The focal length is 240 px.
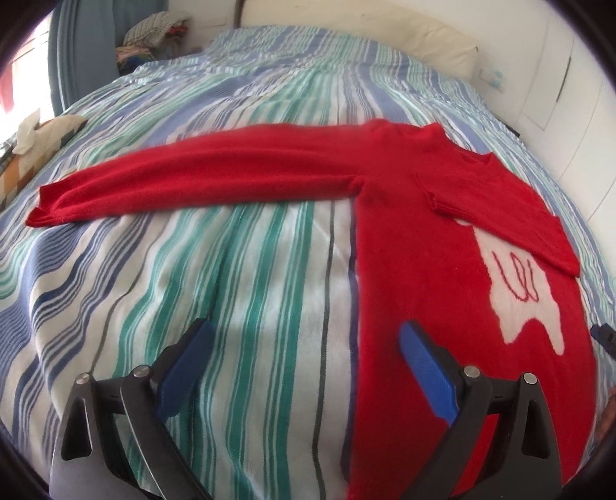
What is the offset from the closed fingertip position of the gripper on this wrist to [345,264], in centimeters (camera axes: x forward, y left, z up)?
(0.6, -2.4, 2.9)

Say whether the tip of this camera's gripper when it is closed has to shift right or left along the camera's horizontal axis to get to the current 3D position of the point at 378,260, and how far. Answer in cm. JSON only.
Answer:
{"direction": "right", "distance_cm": 4.3}

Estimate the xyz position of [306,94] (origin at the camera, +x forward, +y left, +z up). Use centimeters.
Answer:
(34.2, -0.3, 27.4)

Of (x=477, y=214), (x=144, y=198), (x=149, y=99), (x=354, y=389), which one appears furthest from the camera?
(x=149, y=99)

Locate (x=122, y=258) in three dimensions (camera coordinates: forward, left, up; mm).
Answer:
(117, 115, -3)

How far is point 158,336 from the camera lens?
0.309ft

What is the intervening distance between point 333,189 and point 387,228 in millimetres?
50

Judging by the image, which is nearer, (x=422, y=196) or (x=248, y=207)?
(x=248, y=207)

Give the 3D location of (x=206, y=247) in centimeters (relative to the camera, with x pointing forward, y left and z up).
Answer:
(12.9, 5.6, 0.4)

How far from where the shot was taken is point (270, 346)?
0.102 meters

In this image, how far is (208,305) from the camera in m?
0.109

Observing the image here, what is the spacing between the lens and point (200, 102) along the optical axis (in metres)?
0.286

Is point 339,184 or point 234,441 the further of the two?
point 339,184

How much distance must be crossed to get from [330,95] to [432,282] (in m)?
0.371

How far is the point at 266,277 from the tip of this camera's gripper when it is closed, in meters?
0.031

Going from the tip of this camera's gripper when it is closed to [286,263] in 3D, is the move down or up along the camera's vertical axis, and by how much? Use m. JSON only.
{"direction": "up", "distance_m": 0.030}

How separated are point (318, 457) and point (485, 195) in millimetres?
285

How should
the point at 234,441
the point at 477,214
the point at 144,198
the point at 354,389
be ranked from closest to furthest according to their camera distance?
the point at 234,441, the point at 354,389, the point at 144,198, the point at 477,214

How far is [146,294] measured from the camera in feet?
0.349

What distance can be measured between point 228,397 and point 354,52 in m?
1.408

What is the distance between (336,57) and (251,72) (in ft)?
2.281

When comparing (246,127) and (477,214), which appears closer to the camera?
(477,214)

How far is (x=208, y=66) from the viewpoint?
575mm

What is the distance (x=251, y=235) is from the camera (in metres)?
0.139

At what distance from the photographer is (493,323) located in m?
0.118

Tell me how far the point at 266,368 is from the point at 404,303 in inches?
3.02

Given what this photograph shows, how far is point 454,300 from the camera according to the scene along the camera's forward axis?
4.82 inches
